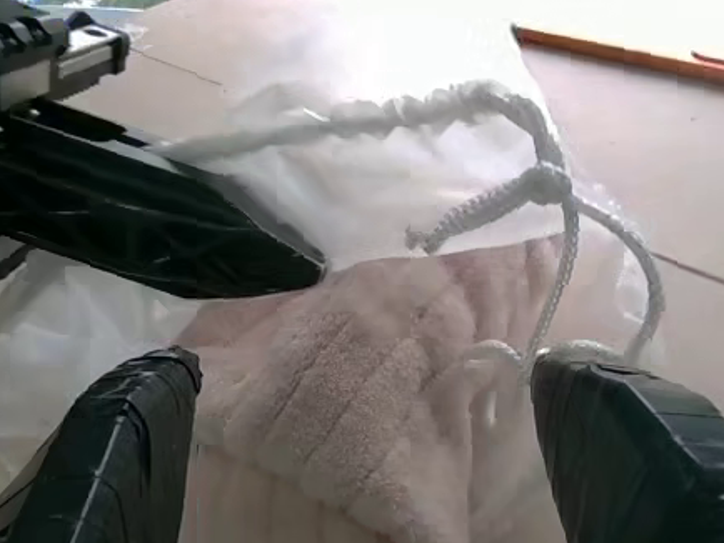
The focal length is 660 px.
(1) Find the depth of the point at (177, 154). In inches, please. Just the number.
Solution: 5.2
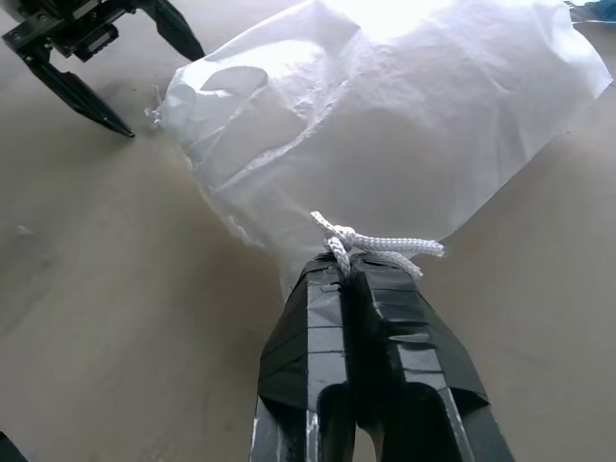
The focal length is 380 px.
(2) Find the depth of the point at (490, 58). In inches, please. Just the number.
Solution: 5.5
